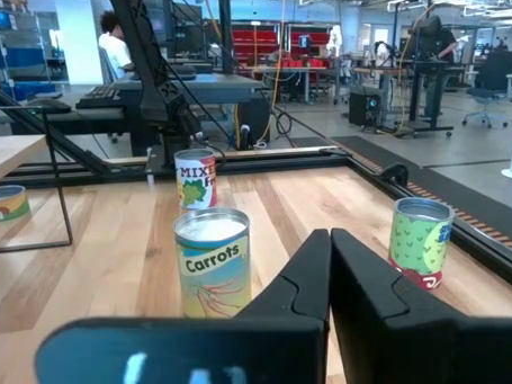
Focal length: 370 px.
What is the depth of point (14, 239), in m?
0.495
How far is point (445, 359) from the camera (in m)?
0.042
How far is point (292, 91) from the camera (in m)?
5.169
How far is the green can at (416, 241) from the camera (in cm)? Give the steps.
Actual size ≈ 6.0 cm
Edge pixels: (389, 236), (447, 247)
Size in pixels = √((447 − 389)² + (247 − 236)²) = 59 px
Distance from the camera = focal length × actual size / size in pixels = 370 × 6.0 / 59 = 37.6 cm
